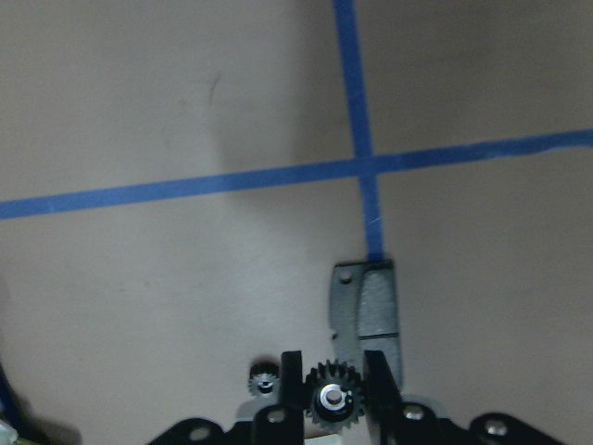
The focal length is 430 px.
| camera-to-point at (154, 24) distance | 21 cm. |
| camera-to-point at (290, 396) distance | 13 cm. |
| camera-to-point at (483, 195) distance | 24 cm. |
